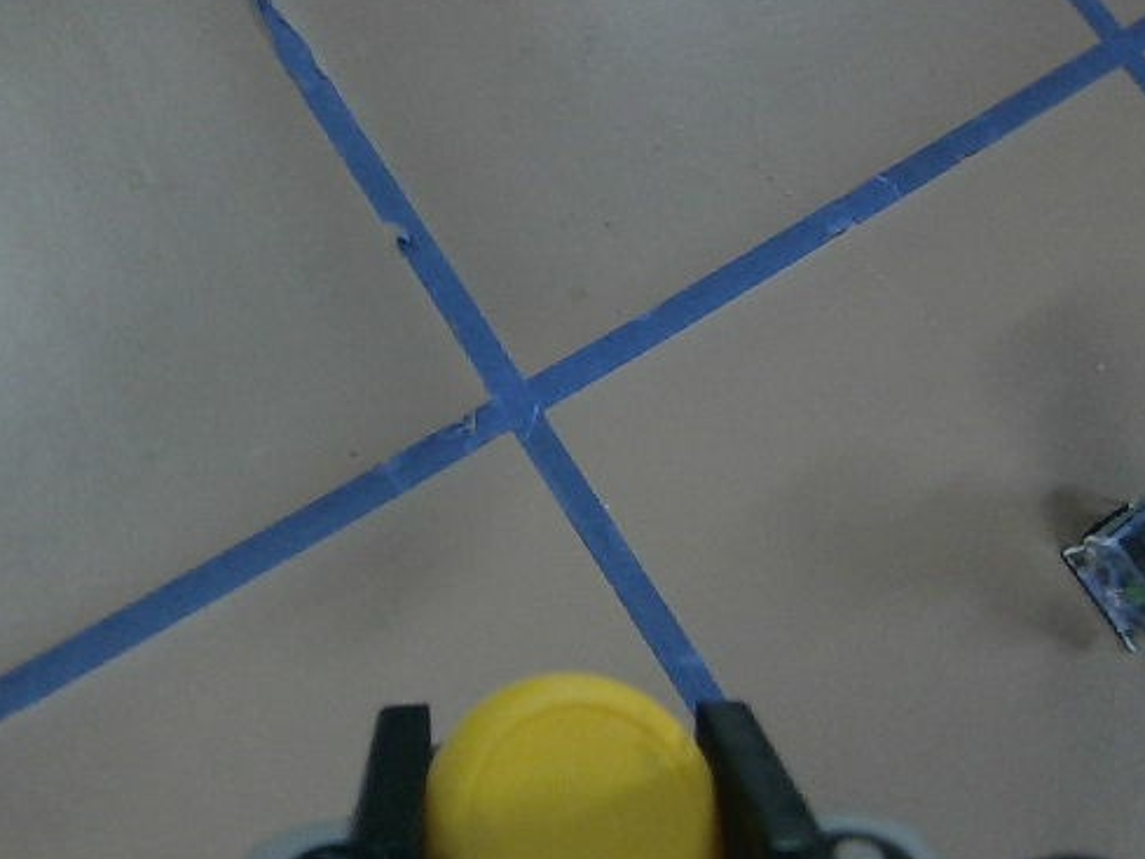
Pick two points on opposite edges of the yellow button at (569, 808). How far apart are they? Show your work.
Actual span ≈ 3.6 cm
Endpoints: (427, 808), (715, 808)
Apparent span = 715 - 427 = 288 px
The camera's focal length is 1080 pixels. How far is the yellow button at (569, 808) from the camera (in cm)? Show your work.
Distance from the camera = focal length × actual span / apparent span = 1080 × 3.6 / 288 = 13.5 cm
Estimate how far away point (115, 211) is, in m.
0.305
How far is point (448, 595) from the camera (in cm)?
28.5
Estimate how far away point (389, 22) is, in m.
0.332
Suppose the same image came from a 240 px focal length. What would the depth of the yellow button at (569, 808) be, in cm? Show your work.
Distance from the camera = focal length × actual span / apparent span = 240 × 3.6 / 288 = 3.0 cm
